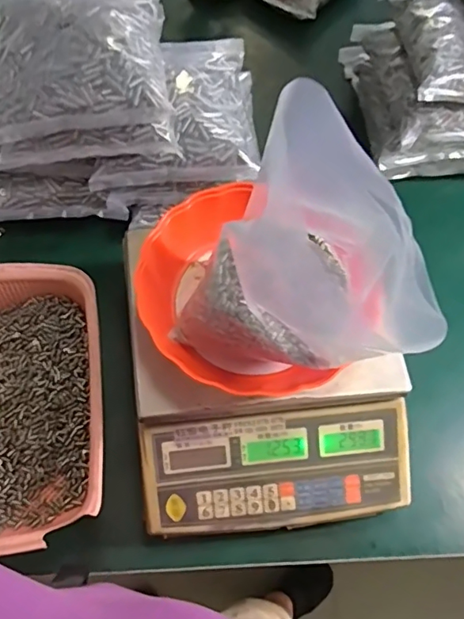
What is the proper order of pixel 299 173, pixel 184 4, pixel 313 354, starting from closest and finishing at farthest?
pixel 299 173 < pixel 313 354 < pixel 184 4

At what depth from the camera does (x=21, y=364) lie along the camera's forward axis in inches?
22.20

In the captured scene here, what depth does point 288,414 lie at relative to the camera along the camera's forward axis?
0.48 meters

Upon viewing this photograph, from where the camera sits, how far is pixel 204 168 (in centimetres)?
61.4

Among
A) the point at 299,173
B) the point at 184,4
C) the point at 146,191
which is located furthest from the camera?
the point at 184,4

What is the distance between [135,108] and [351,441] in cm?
38.7

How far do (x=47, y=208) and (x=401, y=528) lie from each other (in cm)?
53.5

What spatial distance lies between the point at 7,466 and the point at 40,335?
0.500ft

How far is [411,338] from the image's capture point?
322 millimetres

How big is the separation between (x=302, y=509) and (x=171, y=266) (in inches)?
10.33

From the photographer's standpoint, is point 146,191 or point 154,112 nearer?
point 154,112

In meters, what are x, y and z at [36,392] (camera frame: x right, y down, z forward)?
(-0.213, 0.091, 0.544)

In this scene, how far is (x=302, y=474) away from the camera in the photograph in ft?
1.60

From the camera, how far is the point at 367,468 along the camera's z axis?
1.626 ft

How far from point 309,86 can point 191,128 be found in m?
0.30

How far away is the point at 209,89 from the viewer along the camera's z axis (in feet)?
2.09

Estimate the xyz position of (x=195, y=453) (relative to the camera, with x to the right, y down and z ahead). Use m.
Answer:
(-0.035, 0.136, 0.477)

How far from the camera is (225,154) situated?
612 millimetres

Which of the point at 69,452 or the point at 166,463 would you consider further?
the point at 69,452

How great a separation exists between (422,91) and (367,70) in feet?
0.51

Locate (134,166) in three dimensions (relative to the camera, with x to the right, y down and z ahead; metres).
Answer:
(-0.109, -0.153, 0.594)

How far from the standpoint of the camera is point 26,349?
57.8 centimetres

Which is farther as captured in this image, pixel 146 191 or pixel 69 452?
pixel 146 191
